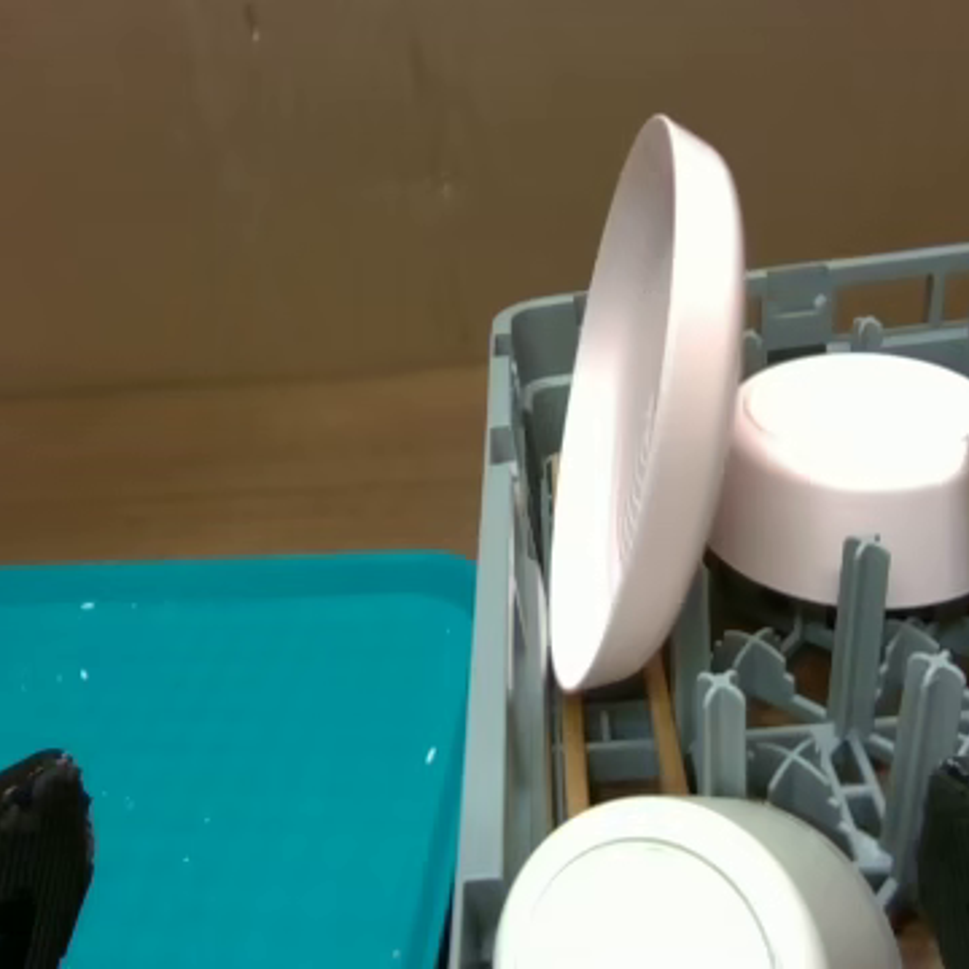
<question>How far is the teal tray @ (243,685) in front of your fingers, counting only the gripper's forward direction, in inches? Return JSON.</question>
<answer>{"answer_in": 9.0}</answer>
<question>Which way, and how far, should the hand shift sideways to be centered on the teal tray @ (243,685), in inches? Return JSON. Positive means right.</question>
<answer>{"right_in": -4.4}</answer>
